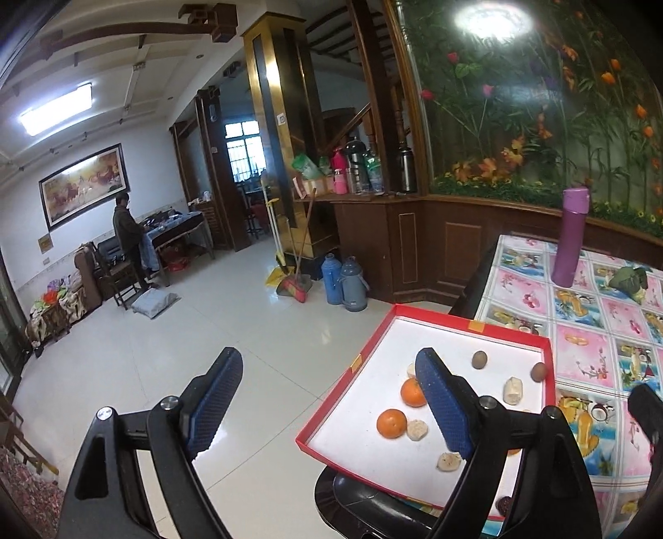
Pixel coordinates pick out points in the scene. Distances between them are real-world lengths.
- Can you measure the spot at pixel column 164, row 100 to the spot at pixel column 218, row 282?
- approx 3.38 meters
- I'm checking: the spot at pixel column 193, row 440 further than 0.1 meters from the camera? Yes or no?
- no
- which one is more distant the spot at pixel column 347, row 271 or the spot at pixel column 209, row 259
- I'd go with the spot at pixel column 209, row 259.
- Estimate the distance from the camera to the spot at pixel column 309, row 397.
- 1.21 meters or so.
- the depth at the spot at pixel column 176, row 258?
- The camera is 3.51 meters from the spot at pixel column 176, row 258.
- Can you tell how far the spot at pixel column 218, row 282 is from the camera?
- The spot at pixel column 218, row 282 sits about 2.71 meters away.
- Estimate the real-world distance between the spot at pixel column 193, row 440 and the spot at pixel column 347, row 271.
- It comes to 1.64 meters.
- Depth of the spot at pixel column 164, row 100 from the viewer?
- It's about 2.78 meters away.
